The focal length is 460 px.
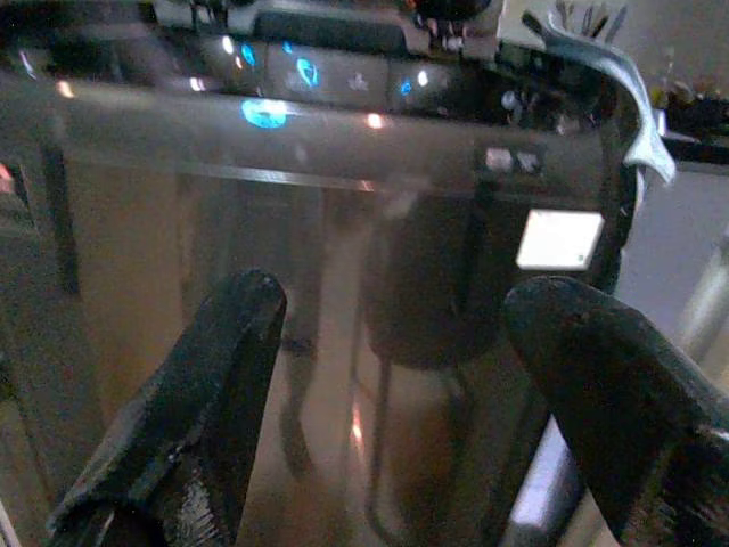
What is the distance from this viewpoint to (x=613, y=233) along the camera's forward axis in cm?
35.2

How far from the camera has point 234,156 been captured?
32.9 cm

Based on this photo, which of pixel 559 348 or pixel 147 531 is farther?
pixel 559 348

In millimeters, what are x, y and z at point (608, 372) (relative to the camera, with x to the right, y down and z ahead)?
(38, 16, 71)

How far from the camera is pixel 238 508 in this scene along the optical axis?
0.237ft

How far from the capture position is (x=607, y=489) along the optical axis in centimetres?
7.2

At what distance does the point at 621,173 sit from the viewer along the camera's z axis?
340 millimetres

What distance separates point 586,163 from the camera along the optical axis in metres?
0.336

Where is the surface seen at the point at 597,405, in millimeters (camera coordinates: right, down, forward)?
(38, 22, 74)

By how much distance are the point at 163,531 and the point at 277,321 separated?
4.7cm

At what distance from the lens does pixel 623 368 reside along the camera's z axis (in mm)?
68

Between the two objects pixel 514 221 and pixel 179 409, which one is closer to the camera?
pixel 179 409

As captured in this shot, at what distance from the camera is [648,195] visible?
36.7 centimetres

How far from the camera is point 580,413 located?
7.9 centimetres

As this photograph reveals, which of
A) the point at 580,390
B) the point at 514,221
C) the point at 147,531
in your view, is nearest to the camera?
the point at 147,531

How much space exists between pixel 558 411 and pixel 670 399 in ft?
0.091

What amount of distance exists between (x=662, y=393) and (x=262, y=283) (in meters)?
0.070

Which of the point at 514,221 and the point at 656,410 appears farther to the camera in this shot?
the point at 514,221

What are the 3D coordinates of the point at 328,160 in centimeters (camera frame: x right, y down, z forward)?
(-2.6, -7.7, 33.0)

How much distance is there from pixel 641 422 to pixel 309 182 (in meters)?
0.294

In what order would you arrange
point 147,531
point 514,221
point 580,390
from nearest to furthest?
1. point 147,531
2. point 580,390
3. point 514,221

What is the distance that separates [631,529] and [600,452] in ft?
0.035
